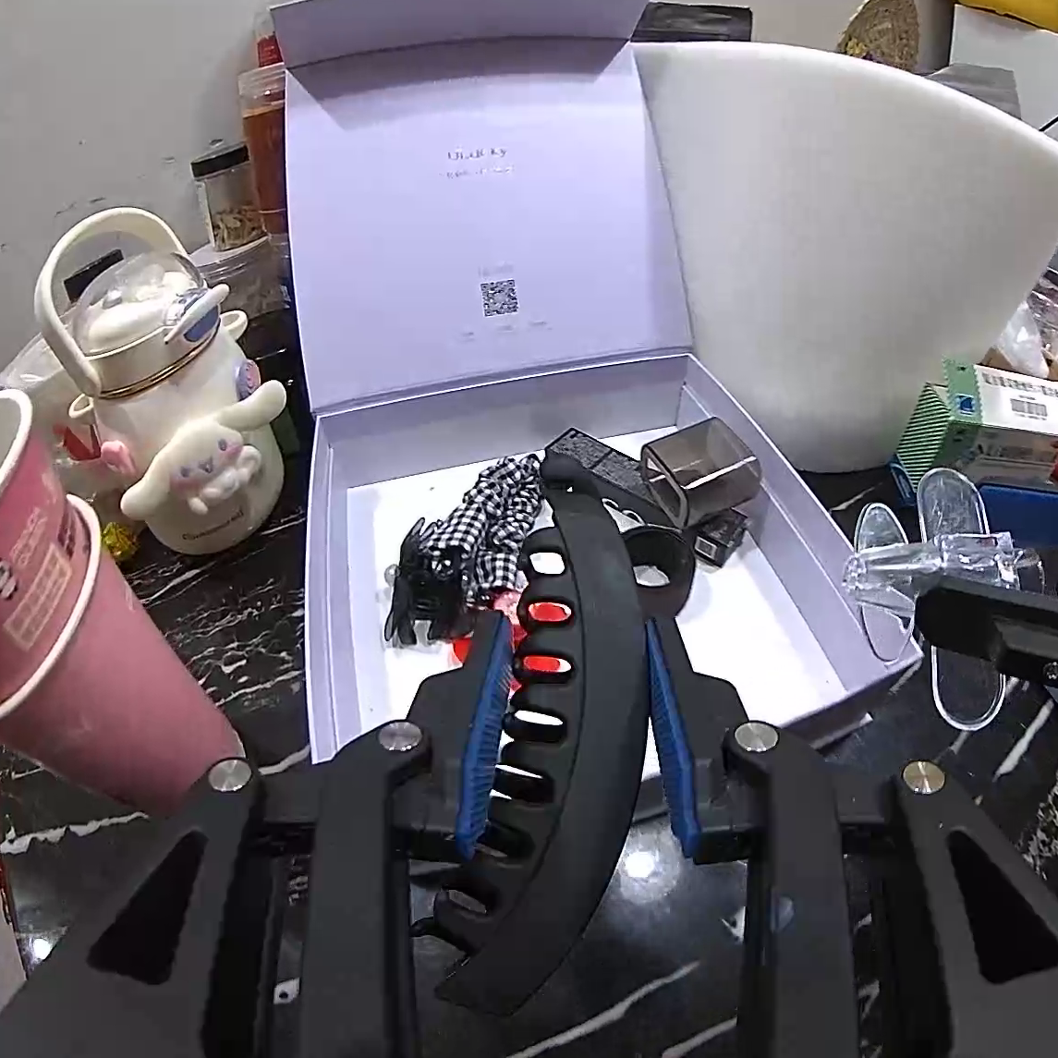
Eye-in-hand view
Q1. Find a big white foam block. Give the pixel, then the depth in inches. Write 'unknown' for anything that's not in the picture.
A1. (852, 246), 10 in

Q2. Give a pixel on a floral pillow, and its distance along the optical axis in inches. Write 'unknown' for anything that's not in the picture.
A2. unknown

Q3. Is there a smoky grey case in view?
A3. Yes.

